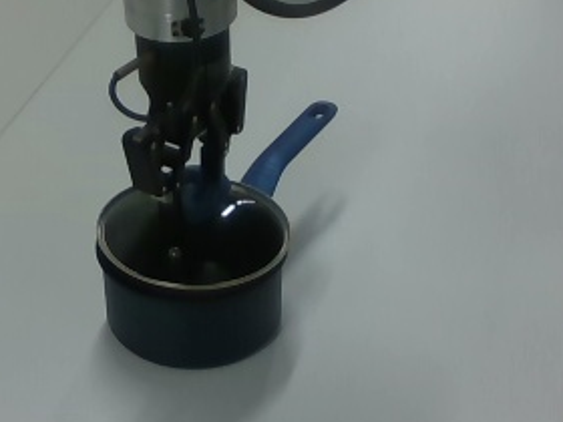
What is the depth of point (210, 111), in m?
0.992
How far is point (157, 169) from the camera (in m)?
0.972
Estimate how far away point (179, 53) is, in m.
0.924
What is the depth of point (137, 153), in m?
0.962
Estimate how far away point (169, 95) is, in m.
0.949
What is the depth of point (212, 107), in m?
0.989
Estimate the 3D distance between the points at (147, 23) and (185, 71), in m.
0.050
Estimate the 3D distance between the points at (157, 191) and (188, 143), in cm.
4.6
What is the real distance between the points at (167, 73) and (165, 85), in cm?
1.1
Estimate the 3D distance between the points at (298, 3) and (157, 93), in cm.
18.4
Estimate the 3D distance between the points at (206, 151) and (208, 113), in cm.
6.0
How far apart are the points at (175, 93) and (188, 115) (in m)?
0.034
